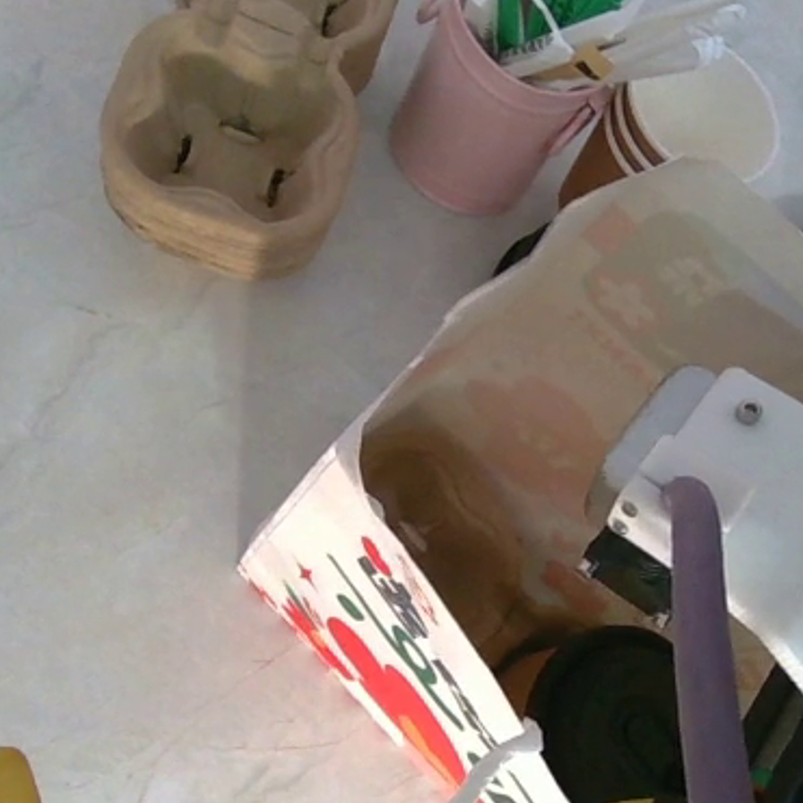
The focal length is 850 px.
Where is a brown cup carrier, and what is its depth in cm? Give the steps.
Position in the image: (230, 113)
Edges: (186, 255), (278, 1)
Size in the image = sqrt((278 - 186)**2 + (255 - 1)**2) = 270 px
Physical size ~ 12.9 cm
Distance from the camera = focal length * physical size / size in the image = 850 * 12.9 / 270 = 40.6 cm
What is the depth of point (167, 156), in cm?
39.6
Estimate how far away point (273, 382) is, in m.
0.440
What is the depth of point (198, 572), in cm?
40.3
